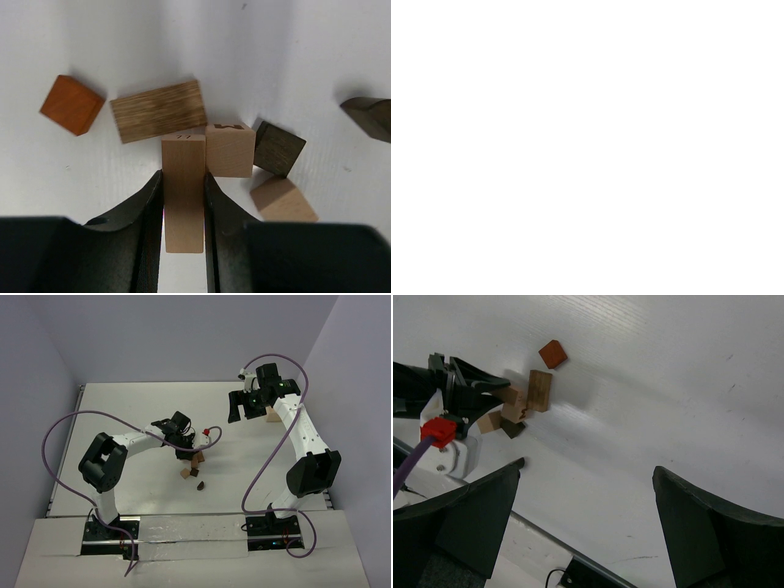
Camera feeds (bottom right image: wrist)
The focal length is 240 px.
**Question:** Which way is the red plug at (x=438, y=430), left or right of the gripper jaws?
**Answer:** left

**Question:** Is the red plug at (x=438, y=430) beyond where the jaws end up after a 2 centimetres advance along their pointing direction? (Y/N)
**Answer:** Y.

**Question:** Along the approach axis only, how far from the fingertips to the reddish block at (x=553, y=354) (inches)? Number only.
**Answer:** 9.0

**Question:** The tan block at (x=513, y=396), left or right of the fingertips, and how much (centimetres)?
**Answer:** 11.2 to the left

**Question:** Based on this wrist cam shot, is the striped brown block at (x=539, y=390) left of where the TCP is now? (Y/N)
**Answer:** Y.

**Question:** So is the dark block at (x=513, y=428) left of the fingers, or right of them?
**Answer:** left

